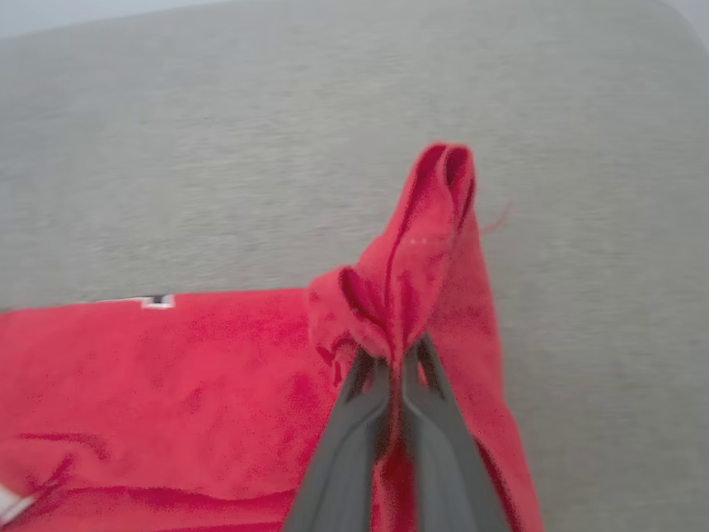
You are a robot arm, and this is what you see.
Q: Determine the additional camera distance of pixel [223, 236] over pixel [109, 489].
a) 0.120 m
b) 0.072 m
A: b
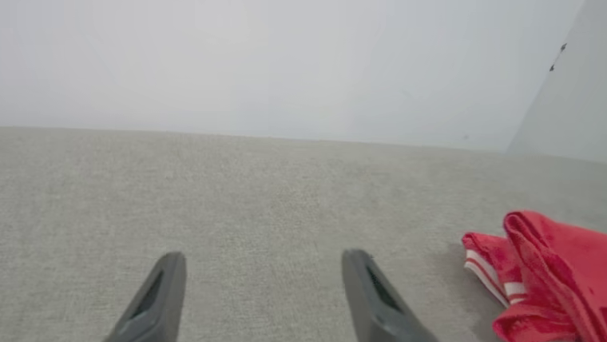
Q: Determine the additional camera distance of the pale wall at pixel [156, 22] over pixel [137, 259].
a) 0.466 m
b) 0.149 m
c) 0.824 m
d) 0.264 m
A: d
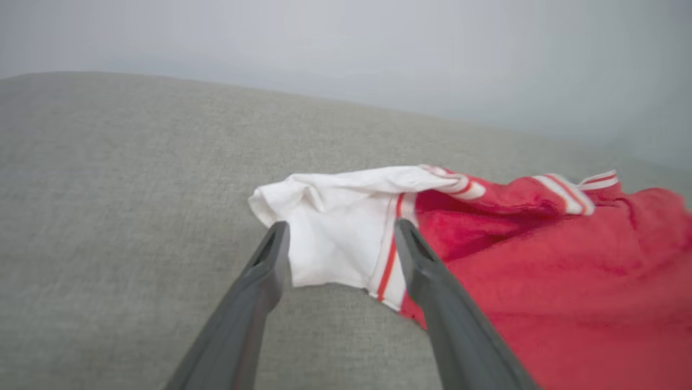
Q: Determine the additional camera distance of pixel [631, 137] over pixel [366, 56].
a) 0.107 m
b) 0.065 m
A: a
